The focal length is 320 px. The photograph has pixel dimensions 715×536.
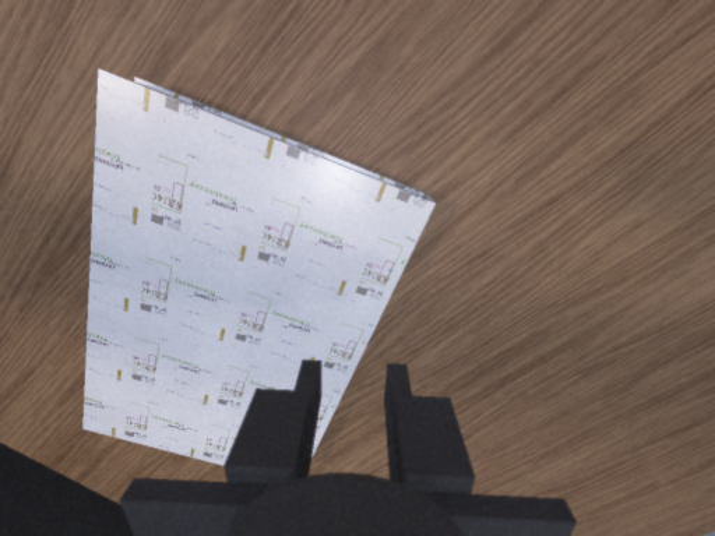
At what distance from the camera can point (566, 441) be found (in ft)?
0.861

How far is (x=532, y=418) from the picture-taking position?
0.252 meters

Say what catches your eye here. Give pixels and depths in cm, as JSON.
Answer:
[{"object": "book", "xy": [226, 268], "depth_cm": 17.8}]

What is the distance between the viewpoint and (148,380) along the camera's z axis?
8.34 inches

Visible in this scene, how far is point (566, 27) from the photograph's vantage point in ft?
0.495

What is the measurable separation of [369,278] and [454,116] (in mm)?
97

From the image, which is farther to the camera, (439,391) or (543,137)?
(439,391)

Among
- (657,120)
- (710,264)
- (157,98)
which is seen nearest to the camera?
(157,98)

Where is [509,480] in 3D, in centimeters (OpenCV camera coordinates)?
(13.5, 19.0, 28.4)

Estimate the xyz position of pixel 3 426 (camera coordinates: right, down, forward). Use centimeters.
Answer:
(-29.9, 13.4, 26.9)

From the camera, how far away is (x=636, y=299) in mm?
208

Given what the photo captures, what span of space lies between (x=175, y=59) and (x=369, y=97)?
0.099 metres

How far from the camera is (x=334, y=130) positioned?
6.74 inches

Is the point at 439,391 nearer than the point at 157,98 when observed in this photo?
No

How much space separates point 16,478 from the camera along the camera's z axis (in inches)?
17.33

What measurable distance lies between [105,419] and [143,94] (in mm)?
221

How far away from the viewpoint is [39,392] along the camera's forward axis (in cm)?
25.3

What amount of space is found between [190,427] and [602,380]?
0.995ft
